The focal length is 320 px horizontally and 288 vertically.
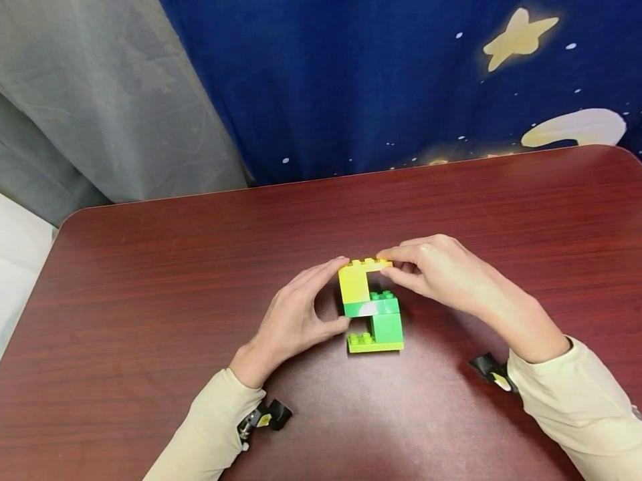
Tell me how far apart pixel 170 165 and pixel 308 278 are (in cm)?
33.3

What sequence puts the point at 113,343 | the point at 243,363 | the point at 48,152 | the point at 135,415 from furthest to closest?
the point at 48,152 → the point at 113,343 → the point at 135,415 → the point at 243,363

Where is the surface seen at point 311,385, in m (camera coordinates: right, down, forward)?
(-0.012, 0.194, 0.383)

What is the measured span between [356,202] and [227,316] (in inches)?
11.36

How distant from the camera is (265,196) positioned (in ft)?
1.836

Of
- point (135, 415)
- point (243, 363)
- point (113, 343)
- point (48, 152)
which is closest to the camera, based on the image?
point (243, 363)

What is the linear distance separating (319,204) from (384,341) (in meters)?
0.269

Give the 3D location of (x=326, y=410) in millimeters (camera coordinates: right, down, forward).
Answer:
(6, 219, 369)

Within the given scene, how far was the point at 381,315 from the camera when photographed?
14.85 inches

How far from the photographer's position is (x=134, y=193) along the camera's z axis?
22.62 inches

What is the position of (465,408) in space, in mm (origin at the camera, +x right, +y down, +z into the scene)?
(158, 205, 365)

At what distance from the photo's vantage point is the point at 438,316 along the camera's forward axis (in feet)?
1.391

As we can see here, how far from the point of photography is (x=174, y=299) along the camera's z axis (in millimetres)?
459

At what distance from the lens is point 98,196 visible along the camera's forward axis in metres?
0.621

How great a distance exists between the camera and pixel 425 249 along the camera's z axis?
31.2cm

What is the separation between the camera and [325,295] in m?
0.435

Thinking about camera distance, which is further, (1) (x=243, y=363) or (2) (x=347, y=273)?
(2) (x=347, y=273)

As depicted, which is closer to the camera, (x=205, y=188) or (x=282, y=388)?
(x=282, y=388)

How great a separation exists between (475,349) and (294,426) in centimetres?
23.6

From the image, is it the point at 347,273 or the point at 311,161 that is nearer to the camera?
the point at 347,273

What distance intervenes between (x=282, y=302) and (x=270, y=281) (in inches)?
5.00

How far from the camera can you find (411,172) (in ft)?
1.870

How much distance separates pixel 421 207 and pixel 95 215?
0.589 meters
